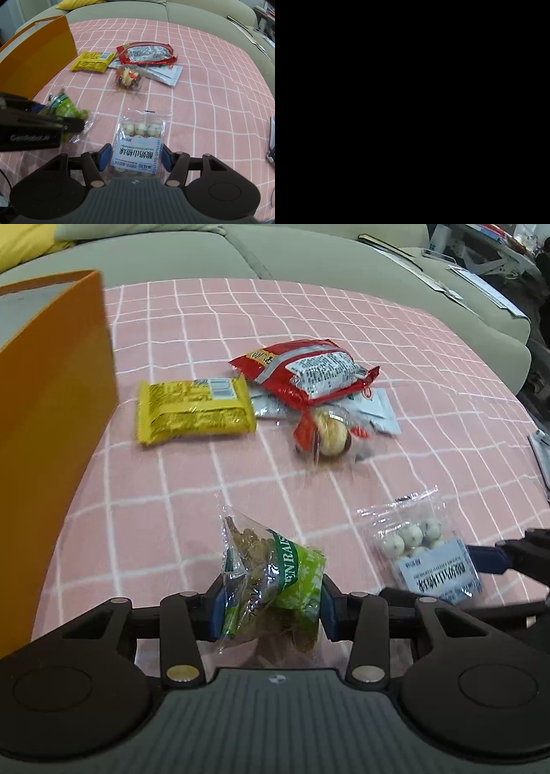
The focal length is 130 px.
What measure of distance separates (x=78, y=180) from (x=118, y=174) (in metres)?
0.057

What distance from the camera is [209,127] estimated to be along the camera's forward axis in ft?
0.571

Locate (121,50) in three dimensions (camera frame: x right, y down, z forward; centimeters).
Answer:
(-3.0, -13.4, 23.9)

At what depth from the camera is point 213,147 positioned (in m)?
0.159

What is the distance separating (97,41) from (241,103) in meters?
0.377

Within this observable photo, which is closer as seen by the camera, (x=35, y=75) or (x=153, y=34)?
(x=35, y=75)

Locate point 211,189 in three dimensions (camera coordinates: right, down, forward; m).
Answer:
(0.037, 0.036, 0.047)

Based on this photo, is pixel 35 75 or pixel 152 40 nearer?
pixel 35 75

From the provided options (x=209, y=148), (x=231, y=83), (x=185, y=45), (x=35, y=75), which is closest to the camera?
(x=209, y=148)

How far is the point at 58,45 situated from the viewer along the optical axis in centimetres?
20.0

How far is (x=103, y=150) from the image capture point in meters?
0.110

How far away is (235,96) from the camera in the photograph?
0.202 metres

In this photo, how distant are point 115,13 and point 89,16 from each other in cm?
12.7

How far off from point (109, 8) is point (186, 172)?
0.747m

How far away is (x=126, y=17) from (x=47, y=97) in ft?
1.443

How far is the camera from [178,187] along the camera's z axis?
0.169 feet

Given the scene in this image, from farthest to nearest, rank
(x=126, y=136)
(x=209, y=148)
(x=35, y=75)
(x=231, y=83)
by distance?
(x=231, y=83)
(x=35, y=75)
(x=209, y=148)
(x=126, y=136)

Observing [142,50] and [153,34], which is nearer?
[142,50]

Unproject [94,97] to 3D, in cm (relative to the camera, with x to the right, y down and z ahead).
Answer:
(-6.8, -3.1, 20.2)

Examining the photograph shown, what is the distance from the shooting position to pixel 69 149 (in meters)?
0.159

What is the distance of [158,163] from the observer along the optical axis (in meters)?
0.115

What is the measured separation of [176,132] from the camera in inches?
6.69

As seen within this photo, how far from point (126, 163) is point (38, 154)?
5.62 inches
